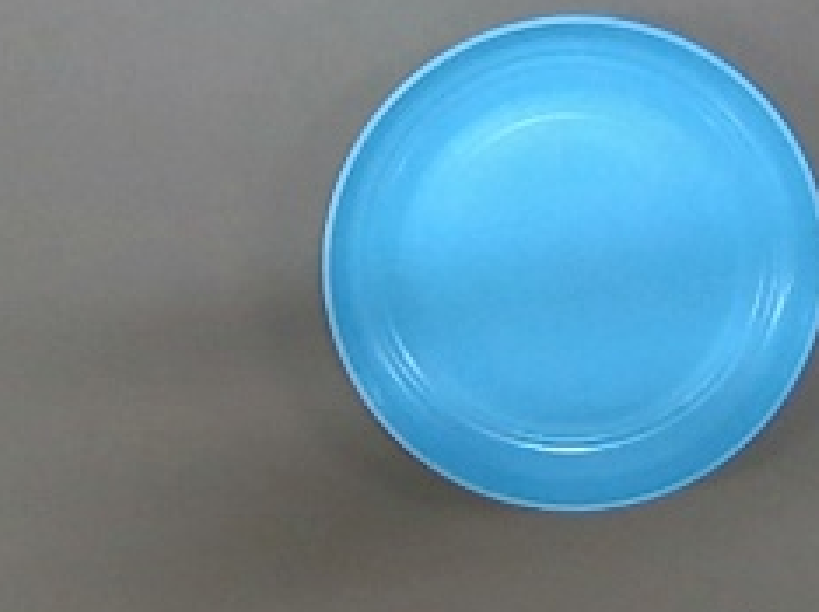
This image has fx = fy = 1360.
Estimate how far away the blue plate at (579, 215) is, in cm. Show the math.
Actual size ≈ 19.6 cm
Edge pixels: (575, 19), (575, 508)
Size in the image = 508 - 19 = 489 px
Distance = focal length * actual size / size in the image = 1360 * 19.6 / 489 = 54.5 cm
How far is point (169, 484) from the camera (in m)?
0.57
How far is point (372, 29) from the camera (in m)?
0.55
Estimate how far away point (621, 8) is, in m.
0.55
